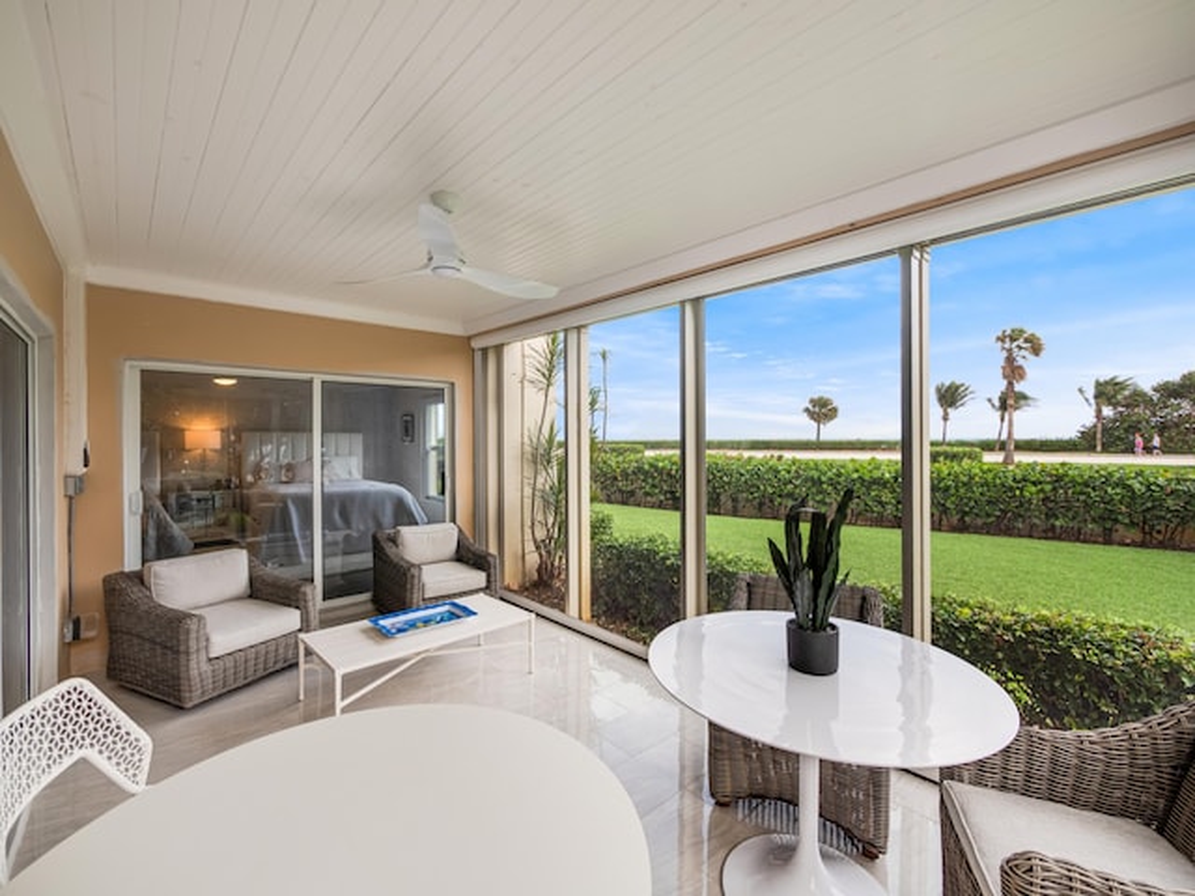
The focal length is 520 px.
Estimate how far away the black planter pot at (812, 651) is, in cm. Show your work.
Endpoints: (829, 624), (828, 676)
Real span ≈ 16.0 cm
Span in the image = √((829 − 828)² + (676 − 624)²) = 52 px
Depth = focal length × real span ÷ span in the image = 520 × 16.0 ÷ 52 = 160.0 cm
